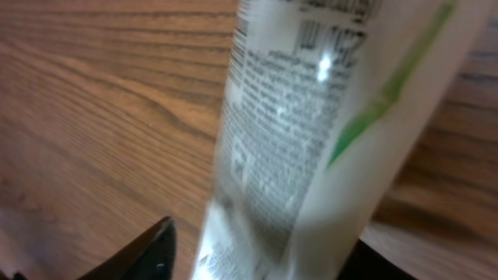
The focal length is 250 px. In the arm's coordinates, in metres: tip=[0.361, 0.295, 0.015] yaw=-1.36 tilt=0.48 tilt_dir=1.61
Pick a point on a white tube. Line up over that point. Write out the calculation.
White tube: pixel (345, 64)
Where the gripper would land: (270, 200)
Offset right in the picture ≈ 0.026 m
Offset up in the picture ≈ 0.061 m
Picture right, in the arm's axes = (cos(yaw), sin(yaw)) = (cos(-1.36), sin(-1.36)) = (0.209, -0.978)
Picture up, in the arm's axes = (-sin(yaw), cos(yaw)) = (0.978, 0.209)
Move = offset right × picture right + offset up × picture up = 0.026 × (0.209, -0.978) + 0.061 × (0.978, 0.209) = (0.065, -0.013) m
New position = tip + move = (0.361, 0.295) + (0.065, -0.013) = (0.426, 0.282) m
Length of the move = √(0.065² + (-0.013)²) = 0.066 m
Lined up already (within 0.02 m)? 0.066 ≥ 0.02, so no
